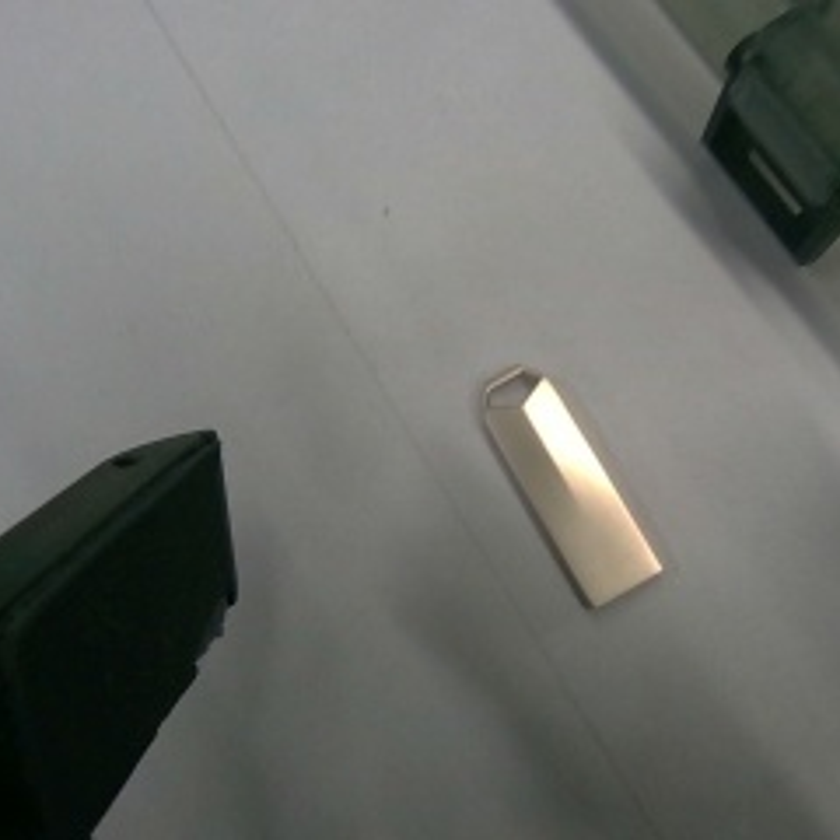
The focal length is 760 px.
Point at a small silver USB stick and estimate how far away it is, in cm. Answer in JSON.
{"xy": [572, 484], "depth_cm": 11.9}
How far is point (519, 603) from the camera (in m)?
0.12
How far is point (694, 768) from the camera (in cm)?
11.2
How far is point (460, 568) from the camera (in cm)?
12.0
